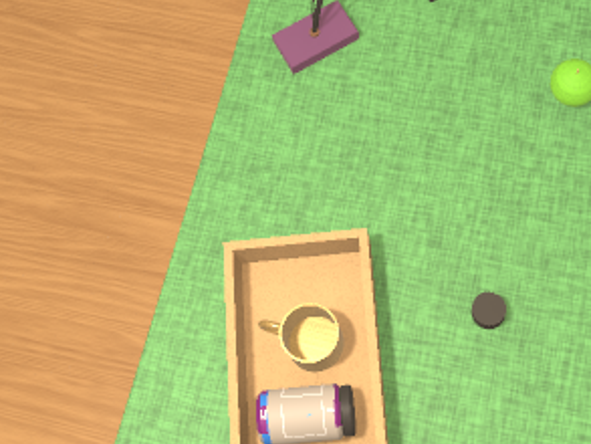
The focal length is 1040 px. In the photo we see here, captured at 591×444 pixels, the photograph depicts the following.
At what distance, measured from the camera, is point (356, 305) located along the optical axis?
1474mm

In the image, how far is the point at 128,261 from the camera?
239.2 centimetres

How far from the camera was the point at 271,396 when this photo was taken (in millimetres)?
1388

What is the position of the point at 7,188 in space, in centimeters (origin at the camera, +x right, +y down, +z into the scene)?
(-67.7, -8.0, 248.5)

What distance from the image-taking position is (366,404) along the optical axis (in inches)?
56.37

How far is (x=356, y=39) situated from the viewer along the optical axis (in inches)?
62.75

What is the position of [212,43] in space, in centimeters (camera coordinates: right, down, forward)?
(-20.2, -43.6, 252.9)

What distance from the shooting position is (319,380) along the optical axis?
145.0 centimetres

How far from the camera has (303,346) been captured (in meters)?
1.463

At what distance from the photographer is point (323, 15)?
158.9 centimetres

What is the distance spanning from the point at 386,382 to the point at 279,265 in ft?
0.742

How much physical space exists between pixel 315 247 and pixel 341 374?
17.8cm

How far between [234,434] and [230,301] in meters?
0.175

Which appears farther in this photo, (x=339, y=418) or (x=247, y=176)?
(x=247, y=176)

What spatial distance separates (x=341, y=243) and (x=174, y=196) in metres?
1.037
